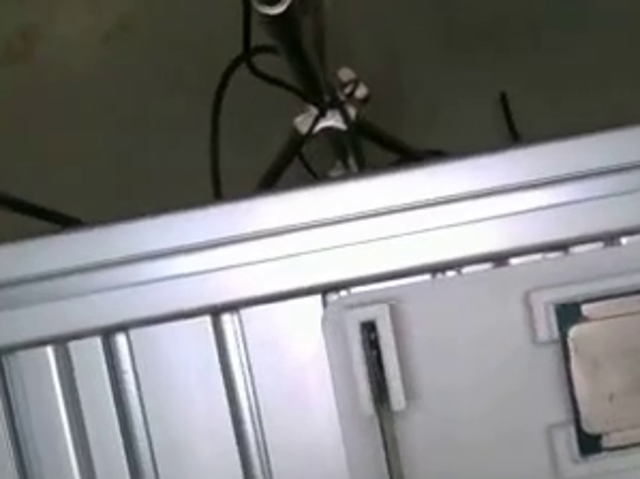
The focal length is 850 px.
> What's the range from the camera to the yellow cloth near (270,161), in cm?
I can't spot any yellow cloth.
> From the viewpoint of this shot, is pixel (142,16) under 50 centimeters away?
No
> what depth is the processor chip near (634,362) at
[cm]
It's about 26.5 centimeters away.
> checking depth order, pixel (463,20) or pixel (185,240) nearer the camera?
That would be pixel (185,240).
